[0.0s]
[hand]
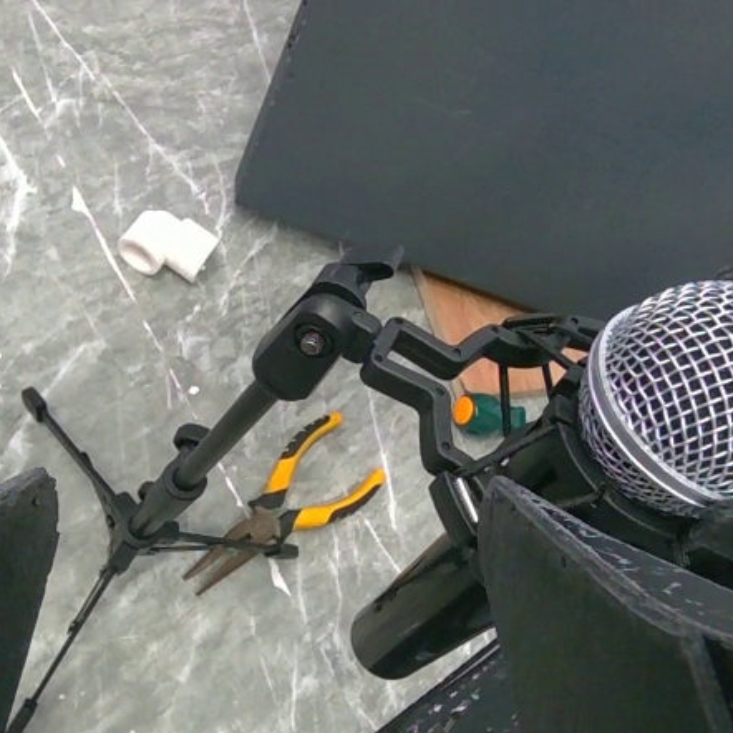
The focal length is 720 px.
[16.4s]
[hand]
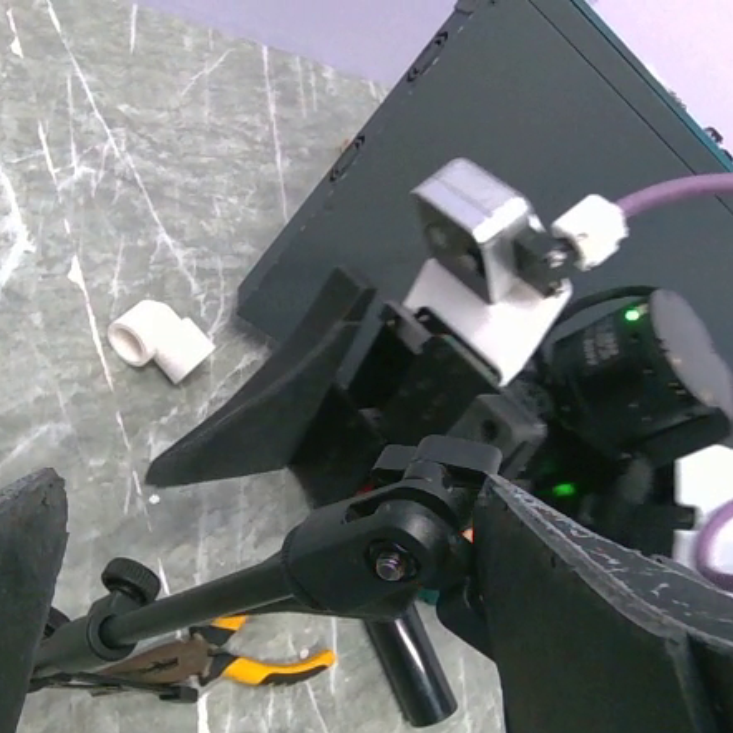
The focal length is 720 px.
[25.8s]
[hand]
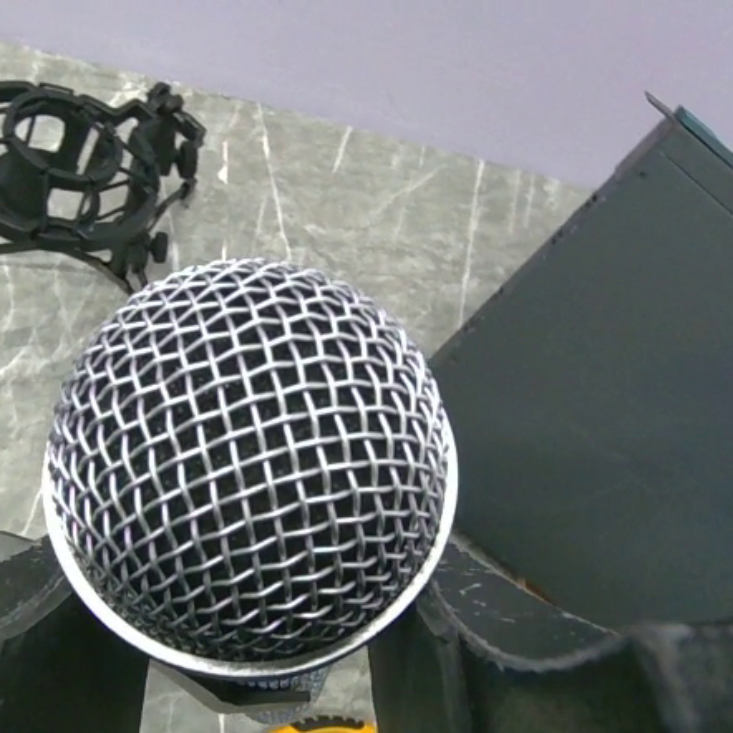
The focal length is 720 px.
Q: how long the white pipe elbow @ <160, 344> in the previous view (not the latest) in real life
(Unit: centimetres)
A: 6.0 centimeters.
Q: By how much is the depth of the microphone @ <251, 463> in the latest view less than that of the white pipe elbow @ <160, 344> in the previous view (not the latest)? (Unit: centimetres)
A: 38.5 centimeters.
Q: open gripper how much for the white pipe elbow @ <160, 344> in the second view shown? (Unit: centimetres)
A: 4.2 centimeters.
